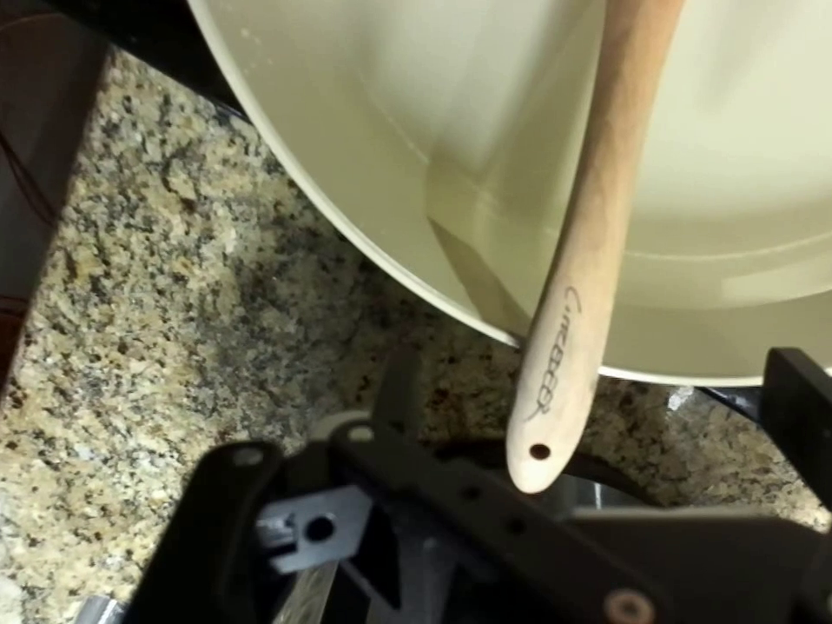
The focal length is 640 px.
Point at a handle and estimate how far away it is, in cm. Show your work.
Location: (558, 375)
Edge pixels: (560, 235), (623, 249)
Size in pixels = √((623 − 560)² + (249 − 235)²) = 65 px
Actual size ≈ 1.7 cm
Depth = focal length × actual size ÷ size in pixels = 640 × 1.7 ÷ 65 = 16.7 cm
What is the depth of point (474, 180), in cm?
21.2
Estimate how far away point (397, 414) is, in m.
0.128
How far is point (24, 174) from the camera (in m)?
1.237
